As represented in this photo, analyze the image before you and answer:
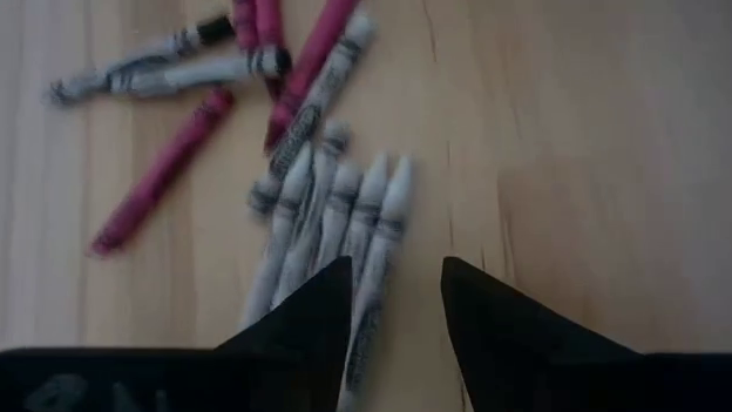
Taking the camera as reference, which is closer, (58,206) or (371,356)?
(371,356)

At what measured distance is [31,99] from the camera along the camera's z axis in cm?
17.1

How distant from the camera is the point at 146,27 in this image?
162 mm

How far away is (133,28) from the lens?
164mm

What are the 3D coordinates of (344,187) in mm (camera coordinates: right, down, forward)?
(-7, -6, 125)

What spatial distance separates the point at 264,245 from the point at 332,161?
39 mm

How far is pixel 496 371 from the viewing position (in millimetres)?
73

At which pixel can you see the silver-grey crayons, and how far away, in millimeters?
[334,218], 124 millimeters

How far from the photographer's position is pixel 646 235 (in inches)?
4.31

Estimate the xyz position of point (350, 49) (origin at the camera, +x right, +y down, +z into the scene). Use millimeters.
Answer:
(-5, -54, 133)

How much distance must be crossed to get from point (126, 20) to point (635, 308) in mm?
220

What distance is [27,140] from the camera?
0.167 meters

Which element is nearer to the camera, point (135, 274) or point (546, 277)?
point (546, 277)

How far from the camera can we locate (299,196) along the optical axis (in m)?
0.128

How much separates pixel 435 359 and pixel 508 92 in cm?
8.9

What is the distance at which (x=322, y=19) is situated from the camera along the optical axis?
0.137 meters

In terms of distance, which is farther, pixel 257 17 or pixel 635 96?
pixel 257 17

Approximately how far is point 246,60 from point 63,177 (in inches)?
3.90
